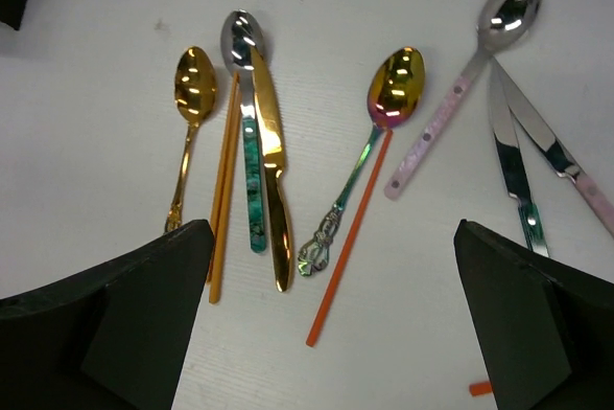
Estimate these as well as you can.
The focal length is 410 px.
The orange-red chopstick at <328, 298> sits 20 cm from the gripper's fingertips.
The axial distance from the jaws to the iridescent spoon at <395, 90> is 18 cm.
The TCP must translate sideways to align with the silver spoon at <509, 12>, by 14 cm to the right.
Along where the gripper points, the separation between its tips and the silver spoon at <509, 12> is 23 cm.
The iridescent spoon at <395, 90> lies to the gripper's right.
